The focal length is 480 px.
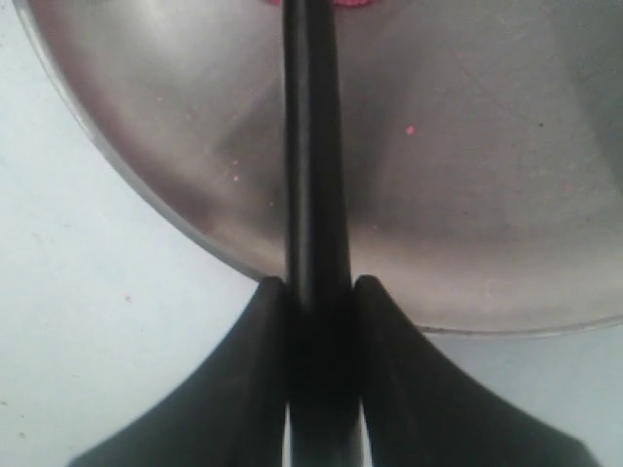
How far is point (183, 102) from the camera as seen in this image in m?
0.139

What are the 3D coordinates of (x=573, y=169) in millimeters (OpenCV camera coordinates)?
(75, -12, 137)

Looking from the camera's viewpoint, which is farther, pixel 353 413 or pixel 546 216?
pixel 546 216

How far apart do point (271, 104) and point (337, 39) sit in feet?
0.086

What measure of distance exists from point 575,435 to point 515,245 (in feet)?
0.224

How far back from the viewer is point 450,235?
14.1cm

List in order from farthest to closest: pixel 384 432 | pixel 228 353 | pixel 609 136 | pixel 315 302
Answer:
pixel 609 136 > pixel 315 302 > pixel 228 353 > pixel 384 432

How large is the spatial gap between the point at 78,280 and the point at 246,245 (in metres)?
0.061

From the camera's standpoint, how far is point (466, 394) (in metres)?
0.070

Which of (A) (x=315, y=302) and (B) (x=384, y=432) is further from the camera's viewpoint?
(A) (x=315, y=302)

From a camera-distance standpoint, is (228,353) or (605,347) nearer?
(228,353)

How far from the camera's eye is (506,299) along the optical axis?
136 mm

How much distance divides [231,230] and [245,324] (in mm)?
51

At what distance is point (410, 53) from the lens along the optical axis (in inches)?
5.34

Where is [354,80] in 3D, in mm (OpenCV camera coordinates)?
(13, -38, 138)

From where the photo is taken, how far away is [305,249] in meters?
0.111

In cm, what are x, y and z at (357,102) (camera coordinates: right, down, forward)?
(1.4, -3.2, 13.9)

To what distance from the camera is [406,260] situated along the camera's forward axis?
0.141 metres

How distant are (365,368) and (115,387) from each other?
11.7cm

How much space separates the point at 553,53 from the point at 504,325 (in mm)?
76

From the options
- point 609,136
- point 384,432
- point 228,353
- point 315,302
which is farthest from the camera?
point 609,136

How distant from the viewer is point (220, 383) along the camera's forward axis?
77 mm

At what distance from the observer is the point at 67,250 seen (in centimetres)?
15.7
